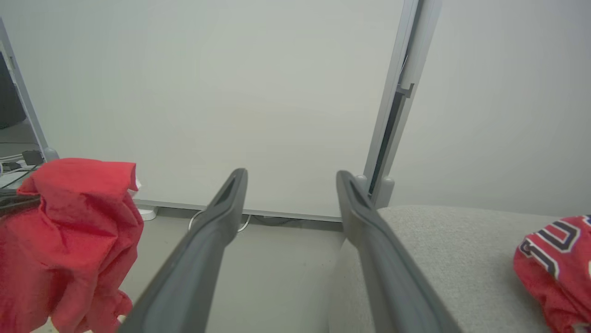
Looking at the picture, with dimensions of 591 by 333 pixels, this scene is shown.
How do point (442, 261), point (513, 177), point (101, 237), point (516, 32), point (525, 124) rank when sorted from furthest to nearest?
point (513, 177) > point (525, 124) > point (516, 32) > point (442, 261) > point (101, 237)

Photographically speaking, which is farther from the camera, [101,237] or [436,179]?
[436,179]

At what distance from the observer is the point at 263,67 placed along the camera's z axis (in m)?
0.53

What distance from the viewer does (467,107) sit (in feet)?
1.76

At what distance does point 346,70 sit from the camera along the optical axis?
0.52 metres

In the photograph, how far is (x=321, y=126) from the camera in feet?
1.91

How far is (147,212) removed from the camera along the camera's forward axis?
75.2cm

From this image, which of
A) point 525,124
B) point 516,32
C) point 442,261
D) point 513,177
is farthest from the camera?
point 513,177

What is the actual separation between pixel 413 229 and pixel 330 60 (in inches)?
15.47

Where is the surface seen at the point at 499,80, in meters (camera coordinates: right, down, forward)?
(0.483, -0.197, 0.504)

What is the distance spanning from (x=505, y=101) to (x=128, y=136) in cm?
98.7

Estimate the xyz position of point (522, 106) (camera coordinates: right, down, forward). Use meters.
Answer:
(0.564, -0.144, 0.525)

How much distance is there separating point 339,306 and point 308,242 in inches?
15.16

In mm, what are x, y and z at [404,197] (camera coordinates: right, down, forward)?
(331, 97, 669)

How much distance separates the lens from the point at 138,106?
0.58 m

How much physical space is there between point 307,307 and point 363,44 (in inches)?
24.59

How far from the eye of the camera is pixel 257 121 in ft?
1.92

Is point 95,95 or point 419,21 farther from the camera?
point 95,95

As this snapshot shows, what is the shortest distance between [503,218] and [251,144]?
538 millimetres

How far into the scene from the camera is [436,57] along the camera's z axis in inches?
19.40

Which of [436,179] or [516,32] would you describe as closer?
[516,32]

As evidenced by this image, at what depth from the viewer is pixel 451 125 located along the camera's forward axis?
1.837ft

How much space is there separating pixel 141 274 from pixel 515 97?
1042 millimetres
